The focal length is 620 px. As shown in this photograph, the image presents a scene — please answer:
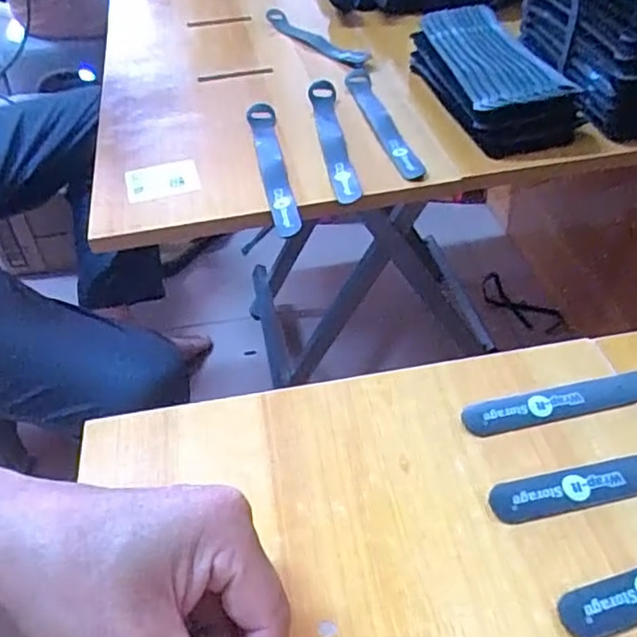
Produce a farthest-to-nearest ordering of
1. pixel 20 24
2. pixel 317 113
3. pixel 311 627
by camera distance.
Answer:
pixel 20 24 → pixel 317 113 → pixel 311 627

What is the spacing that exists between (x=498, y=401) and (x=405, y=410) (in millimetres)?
50

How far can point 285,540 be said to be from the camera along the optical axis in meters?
0.294

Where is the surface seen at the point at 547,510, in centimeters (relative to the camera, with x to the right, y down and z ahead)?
(10.9, 9.1, 29.6)

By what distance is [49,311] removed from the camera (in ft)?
2.158

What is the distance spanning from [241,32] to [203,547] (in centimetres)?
72.9

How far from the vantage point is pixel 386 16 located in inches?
30.95

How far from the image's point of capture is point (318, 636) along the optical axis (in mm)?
261

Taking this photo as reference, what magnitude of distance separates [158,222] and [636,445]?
0.357m

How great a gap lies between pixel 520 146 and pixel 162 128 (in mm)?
334

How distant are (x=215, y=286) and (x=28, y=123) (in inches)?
16.81

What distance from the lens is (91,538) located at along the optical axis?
0.716 feet

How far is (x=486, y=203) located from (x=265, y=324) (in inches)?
19.30

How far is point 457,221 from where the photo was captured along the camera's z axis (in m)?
1.225

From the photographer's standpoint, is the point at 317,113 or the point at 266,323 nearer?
the point at 317,113

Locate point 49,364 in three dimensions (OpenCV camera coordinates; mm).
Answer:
(-279, 48, 643)

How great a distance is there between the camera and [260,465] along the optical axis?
32.2 centimetres

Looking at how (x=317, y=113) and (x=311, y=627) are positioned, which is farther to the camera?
(x=317, y=113)

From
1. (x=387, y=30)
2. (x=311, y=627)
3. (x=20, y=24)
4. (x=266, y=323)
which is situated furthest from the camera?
(x=20, y=24)

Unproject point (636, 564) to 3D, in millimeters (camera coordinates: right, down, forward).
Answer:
(141, 109, 275)

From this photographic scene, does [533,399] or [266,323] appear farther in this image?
[266,323]

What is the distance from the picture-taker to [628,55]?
0.505 m

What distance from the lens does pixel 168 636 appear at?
21.3 centimetres
